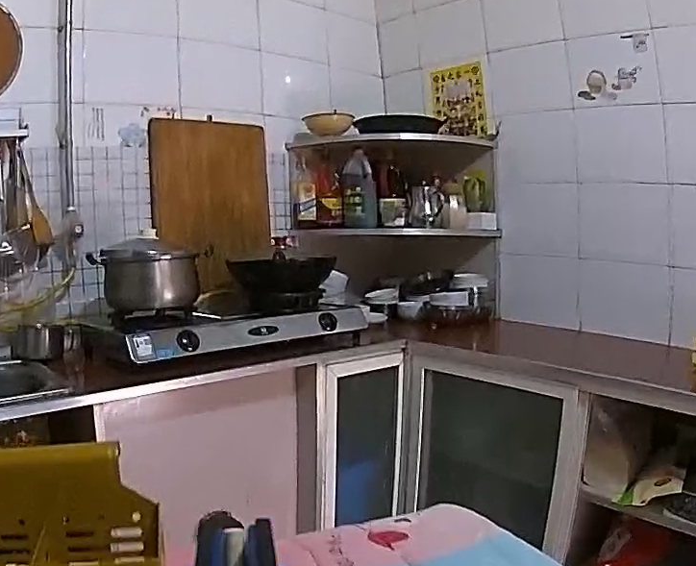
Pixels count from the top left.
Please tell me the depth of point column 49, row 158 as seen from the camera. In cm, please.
152.1 cm
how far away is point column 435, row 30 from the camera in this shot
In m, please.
2.221 m
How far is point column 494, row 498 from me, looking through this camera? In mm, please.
1493 mm
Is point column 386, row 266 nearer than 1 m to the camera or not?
no
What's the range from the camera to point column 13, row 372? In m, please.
1.240 m
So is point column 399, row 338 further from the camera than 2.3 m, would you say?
no
